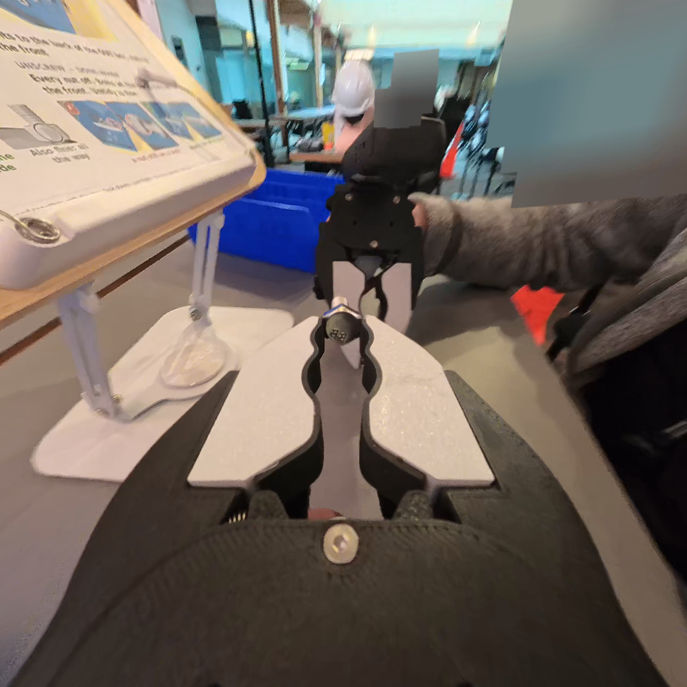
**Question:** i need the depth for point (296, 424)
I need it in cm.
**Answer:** About 7.5 centimeters

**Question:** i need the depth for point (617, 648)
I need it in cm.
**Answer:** About 4.1 centimeters

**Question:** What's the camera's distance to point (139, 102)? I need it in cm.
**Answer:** About 20.9 centimeters

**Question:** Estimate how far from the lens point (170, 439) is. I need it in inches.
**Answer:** About 2.8 inches

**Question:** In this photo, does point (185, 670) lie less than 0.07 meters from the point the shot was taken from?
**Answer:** Yes

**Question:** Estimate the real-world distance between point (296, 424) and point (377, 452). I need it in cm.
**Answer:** About 2.2 centimeters

